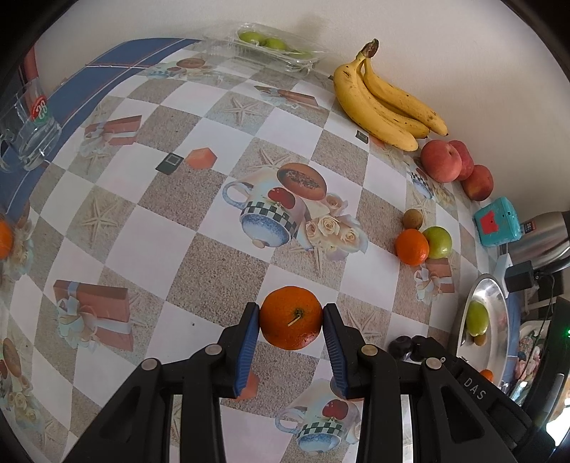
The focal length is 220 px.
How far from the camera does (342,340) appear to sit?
8.3 centimetres

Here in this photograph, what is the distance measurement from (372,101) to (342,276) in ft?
0.89

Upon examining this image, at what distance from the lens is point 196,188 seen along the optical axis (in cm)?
17.7

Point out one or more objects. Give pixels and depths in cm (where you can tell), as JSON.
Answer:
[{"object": "glass mug", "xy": [32, 132]}, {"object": "steel flask", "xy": [542, 235]}, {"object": "tangerine", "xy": [290, 319], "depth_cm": 10.7}]

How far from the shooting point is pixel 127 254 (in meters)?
0.14

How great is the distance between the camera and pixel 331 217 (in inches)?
8.19

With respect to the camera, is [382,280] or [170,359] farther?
[382,280]

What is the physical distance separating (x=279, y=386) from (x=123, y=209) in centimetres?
20.1

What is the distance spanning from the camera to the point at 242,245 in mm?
176

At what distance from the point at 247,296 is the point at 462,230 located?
0.35 metres

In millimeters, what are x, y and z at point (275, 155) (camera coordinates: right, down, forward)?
(-14, -98, 210)

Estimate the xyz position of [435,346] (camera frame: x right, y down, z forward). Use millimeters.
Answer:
(133, 86, 152)

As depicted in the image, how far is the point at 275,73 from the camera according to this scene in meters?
0.27

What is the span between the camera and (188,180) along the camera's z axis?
0.582ft

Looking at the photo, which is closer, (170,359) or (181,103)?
(170,359)

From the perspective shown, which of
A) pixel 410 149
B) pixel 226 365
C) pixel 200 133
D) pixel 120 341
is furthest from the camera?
pixel 410 149

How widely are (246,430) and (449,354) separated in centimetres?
17.5

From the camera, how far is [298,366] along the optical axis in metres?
0.16
